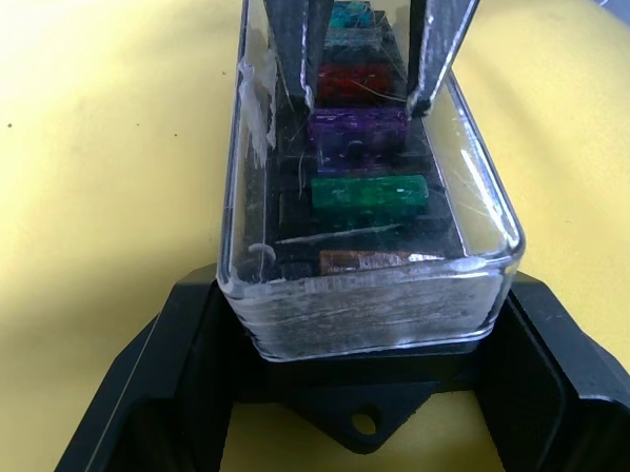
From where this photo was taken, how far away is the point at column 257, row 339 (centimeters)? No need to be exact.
7 cm
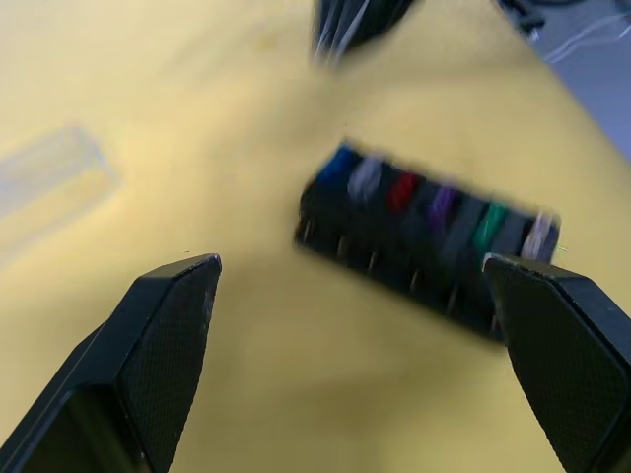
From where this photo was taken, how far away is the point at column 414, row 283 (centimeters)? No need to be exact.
15 cm
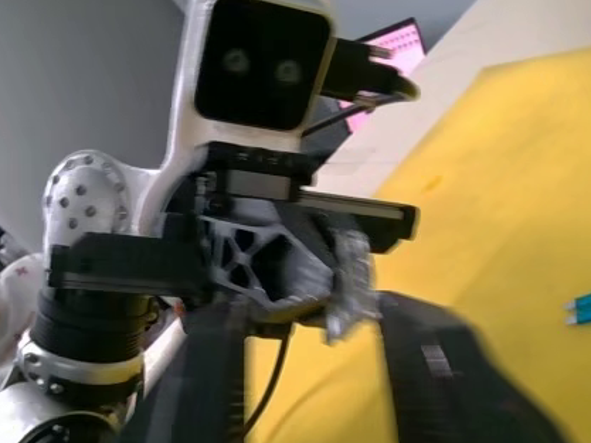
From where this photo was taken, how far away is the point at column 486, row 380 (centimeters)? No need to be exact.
7 cm
